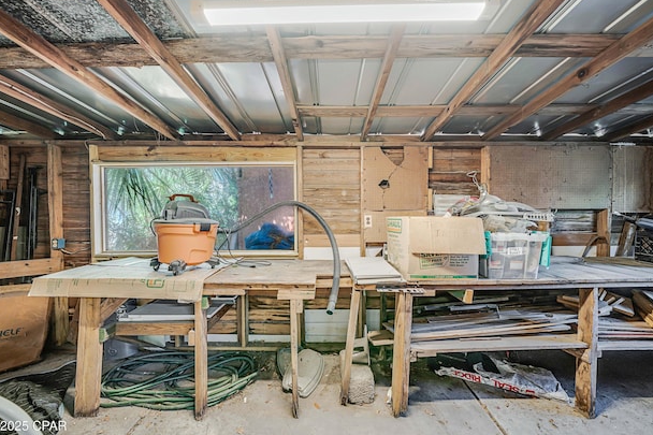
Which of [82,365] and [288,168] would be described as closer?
[82,365]

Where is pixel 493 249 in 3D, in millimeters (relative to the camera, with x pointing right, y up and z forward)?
(1123, -216, 1789)

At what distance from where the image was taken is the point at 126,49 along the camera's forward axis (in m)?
1.50

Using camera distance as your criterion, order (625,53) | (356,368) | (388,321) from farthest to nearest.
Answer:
(388,321) > (356,368) > (625,53)

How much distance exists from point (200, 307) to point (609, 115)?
12.1 ft

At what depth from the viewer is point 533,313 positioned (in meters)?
2.17

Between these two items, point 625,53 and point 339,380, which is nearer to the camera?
point 625,53

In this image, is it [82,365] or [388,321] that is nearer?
[82,365]

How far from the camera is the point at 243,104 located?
7.34 ft

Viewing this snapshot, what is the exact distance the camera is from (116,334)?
1967mm

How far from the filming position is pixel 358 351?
8.00ft

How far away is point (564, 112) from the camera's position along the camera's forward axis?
2.25 m

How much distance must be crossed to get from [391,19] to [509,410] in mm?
2563

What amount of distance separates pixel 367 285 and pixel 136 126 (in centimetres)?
274

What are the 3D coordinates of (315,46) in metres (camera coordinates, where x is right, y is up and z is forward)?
(-0.06, 0.91, 1.44)

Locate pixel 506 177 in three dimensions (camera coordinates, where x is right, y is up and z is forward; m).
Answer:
(1.92, 0.42, 2.84)

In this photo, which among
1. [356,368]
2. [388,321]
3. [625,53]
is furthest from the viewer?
[388,321]

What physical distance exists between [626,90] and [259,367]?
12.2 ft

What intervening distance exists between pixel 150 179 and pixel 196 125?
2.77 feet

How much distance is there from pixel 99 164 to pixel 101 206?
440mm

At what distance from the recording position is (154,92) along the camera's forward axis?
2041 millimetres

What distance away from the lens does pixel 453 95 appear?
202 centimetres

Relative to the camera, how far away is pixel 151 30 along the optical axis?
4.60 ft
